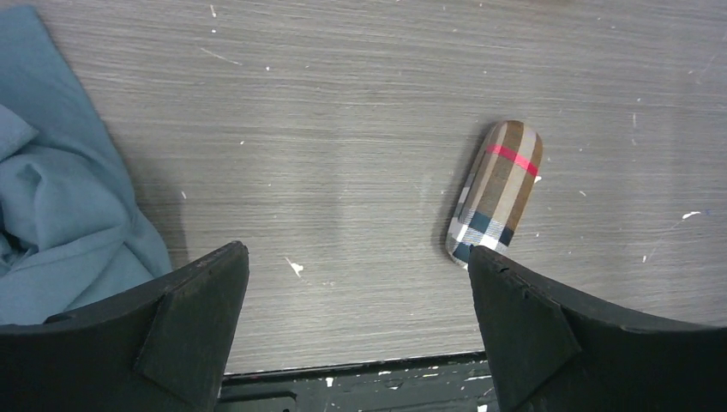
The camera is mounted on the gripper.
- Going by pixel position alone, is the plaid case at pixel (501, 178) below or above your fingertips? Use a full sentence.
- The plaid case at pixel (501, 178) appears above the fingertips in the photo.
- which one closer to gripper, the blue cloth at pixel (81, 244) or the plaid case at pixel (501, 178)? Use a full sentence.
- Given the blue cloth and the plaid case, the closer one to the gripper is the blue cloth.
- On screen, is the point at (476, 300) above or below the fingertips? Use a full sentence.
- In the image, the point at (476, 300) is below the fingertips.
